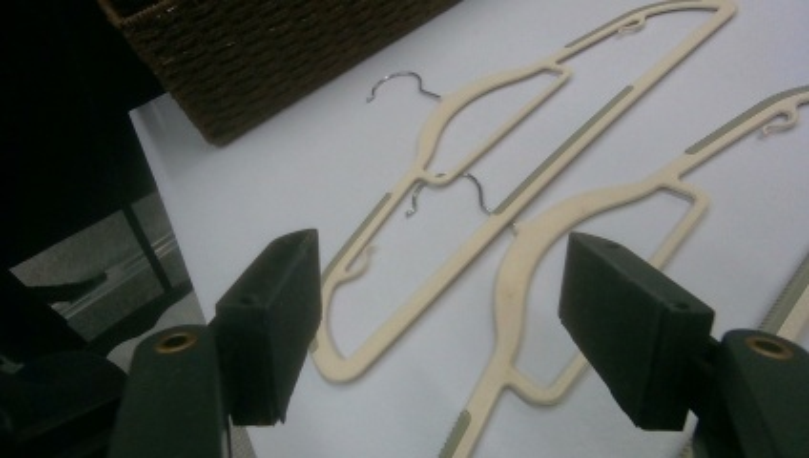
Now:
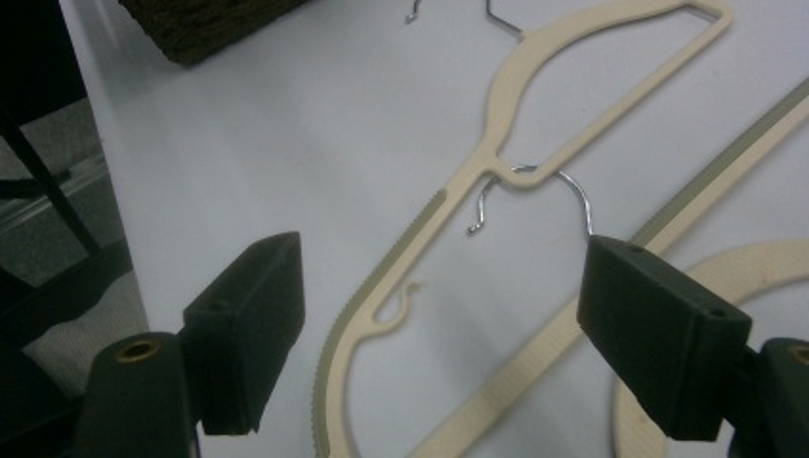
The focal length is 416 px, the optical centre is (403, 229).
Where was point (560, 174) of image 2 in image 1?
[464, 175]
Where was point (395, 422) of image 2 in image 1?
[360, 325]
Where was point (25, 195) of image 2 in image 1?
[66, 299]
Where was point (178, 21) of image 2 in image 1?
[216, 117]
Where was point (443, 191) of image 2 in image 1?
[389, 193]
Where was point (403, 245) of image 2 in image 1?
[365, 228]
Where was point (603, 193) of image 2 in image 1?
[491, 181]
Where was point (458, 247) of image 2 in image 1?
[400, 224]
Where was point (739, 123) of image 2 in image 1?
[574, 130]
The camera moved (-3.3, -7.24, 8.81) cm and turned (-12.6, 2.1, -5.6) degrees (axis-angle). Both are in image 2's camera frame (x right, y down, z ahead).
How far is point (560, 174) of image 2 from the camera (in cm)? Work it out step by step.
In image 1: (464, 175)
Lens distortion: small
With the camera's turn undone = (464, 175) rotated by (12.6, -2.1, 5.6) degrees = (461, 84)
Shift in x = 461 - 560 = -99 px
Pixels from centre = 461 - 403 = 58 px
Depth = (focal length * move right - pixels from centre * move ahead) / shift = (416 * (-3.3) - 58 * 8.81) / (-99) = (-1372.8 - 510.98) / (-99) = -1883.78 / (-99) = 19.0 cm
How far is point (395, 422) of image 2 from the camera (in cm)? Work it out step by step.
In image 1: (360, 325)
Lens distortion: small
With the camera's turn undone = (360, 325) rotated by (12.6, -2.1, 5.6) degrees = (341, 227)
Shift in y = 227 - 422 = -195 px
Pixels from centre = 227 - 229 = -2 px
Depth = (focal length * move down - pixels from centre * move ahead) / shift = (416 * (-7.24) - (-2) * 8.81) / (-195) = (-3011.84 - (-17.62)) / (-195) = -2994.22 / (-195) = 15.4 cm
